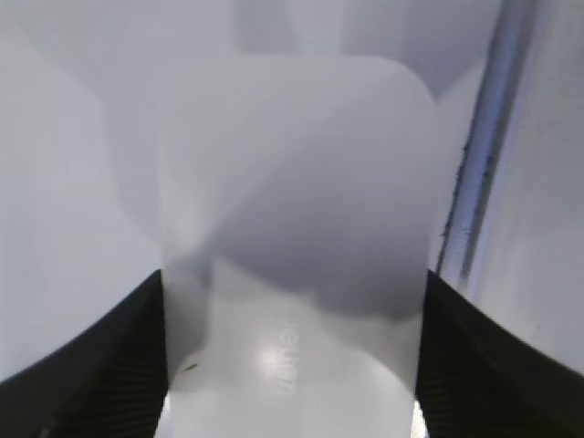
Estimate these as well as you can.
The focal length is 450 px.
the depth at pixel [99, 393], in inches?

2.8 inches

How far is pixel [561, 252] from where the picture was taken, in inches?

8.3 inches

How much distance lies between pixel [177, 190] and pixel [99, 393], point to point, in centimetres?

4.2 centimetres

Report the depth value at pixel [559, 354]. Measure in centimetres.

22.3 centimetres

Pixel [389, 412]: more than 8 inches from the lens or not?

nope

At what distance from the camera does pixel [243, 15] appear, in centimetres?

18.1 centimetres

